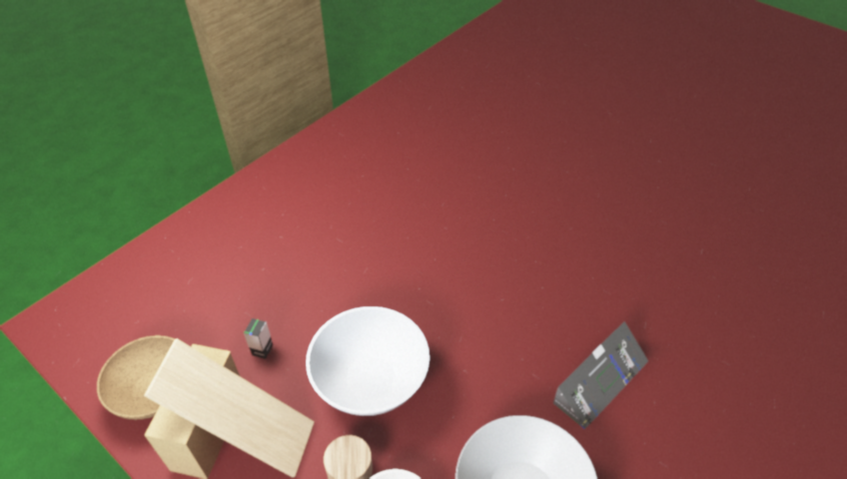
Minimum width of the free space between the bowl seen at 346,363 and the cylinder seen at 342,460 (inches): 1 inch
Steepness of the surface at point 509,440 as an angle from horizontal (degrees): 47 deg
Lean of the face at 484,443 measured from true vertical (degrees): 42 deg
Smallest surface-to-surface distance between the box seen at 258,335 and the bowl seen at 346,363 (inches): 3 inches
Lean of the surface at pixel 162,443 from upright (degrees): 1 deg
